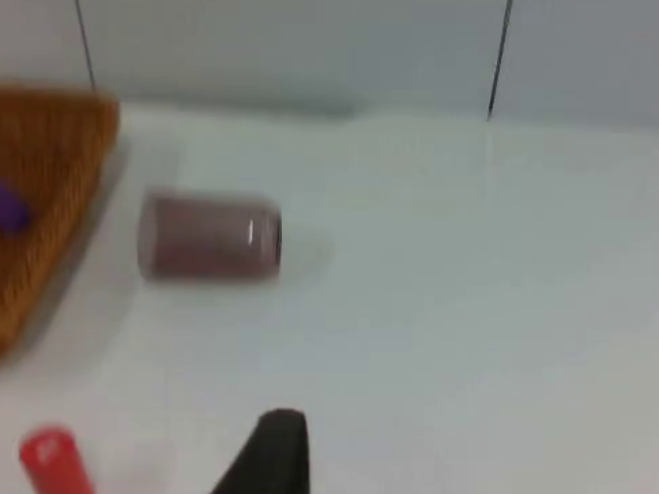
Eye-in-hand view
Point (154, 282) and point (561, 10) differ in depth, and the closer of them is point (154, 282).
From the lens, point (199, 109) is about 73.9 cm away.
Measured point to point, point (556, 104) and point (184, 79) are 35.1 cm apart.
